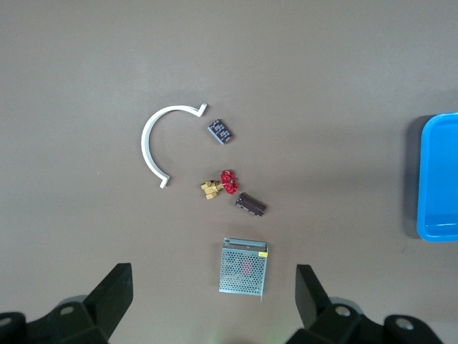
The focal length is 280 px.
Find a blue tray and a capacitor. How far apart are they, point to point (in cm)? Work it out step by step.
Blue tray: at (438, 180), depth ≈ 57.4 cm
Capacitor: at (250, 205), depth ≈ 59.3 cm
Offset across the image ≈ 39.5 cm
Depth offset = 59.3 - 57.4 = 1.9 cm
Straight-line distance = √(offset across the image² + depth offset²) = √(39.5² + 1.9²) = 39.5 cm
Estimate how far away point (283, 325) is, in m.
0.68
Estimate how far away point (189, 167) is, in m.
0.61
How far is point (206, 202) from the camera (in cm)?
62.2
